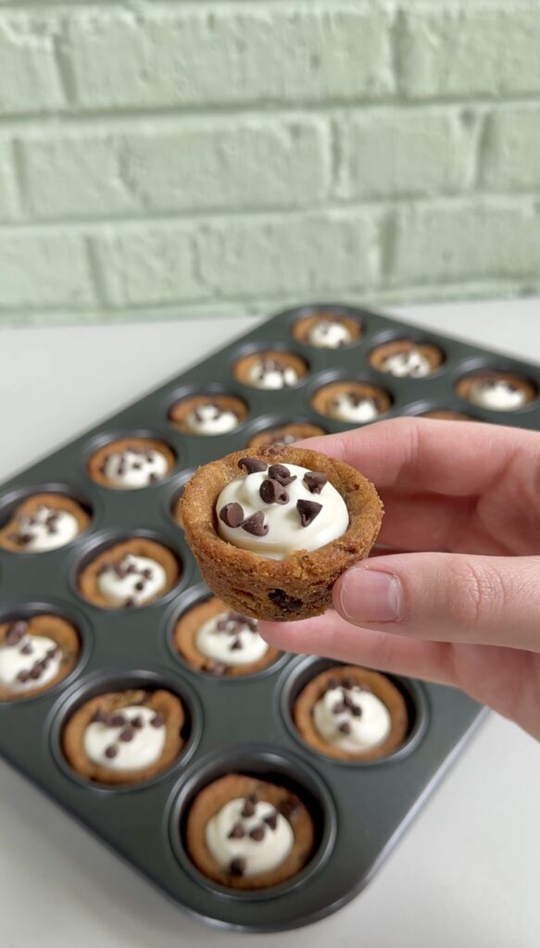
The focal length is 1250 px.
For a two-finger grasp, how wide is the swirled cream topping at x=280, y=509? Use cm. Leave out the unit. 3.0
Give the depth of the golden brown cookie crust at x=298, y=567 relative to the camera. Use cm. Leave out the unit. 27.8
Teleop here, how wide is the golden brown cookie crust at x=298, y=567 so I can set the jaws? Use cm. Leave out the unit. 4.4
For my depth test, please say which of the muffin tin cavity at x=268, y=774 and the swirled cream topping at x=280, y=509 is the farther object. muffin tin cavity
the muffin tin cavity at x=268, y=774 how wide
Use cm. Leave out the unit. 4.6
